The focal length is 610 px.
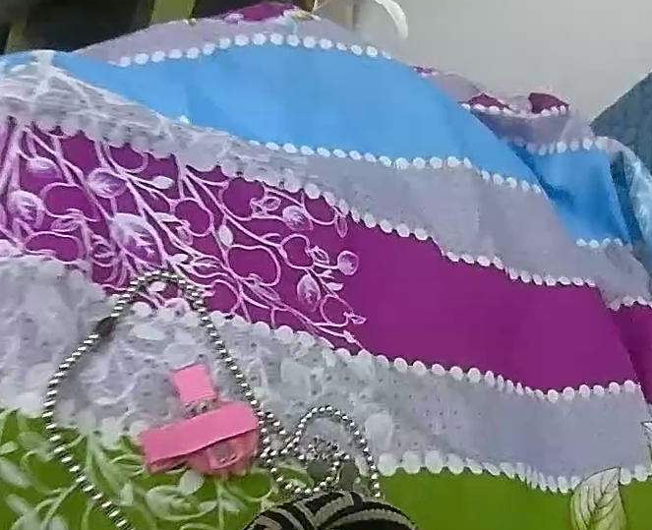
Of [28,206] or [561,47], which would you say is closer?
[28,206]

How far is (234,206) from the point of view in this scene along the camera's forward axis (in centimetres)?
23.7

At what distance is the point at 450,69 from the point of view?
63.5cm

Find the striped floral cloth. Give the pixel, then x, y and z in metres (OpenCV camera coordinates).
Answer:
[506,328], at (0.088, 0.028, 0.286)

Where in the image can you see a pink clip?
(202, 432)

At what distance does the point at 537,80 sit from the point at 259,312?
1.404 feet

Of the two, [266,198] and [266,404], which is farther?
[266,198]

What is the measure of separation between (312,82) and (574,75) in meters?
0.299

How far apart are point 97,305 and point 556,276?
24.4 centimetres

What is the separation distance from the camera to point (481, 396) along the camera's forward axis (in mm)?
248

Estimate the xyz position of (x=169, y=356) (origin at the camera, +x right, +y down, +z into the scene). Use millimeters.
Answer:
(-51, 29, 194)

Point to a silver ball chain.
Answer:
(53, 426)

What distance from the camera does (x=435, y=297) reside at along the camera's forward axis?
0.269 metres

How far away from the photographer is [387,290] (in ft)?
0.849

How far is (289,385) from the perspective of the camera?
8.22 inches

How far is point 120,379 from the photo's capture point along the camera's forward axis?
7.06 inches

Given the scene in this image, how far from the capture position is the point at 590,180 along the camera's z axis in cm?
36.4

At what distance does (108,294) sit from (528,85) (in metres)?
0.472

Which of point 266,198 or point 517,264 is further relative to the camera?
point 517,264

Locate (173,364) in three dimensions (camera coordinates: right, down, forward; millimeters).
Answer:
(-50, 32, 193)
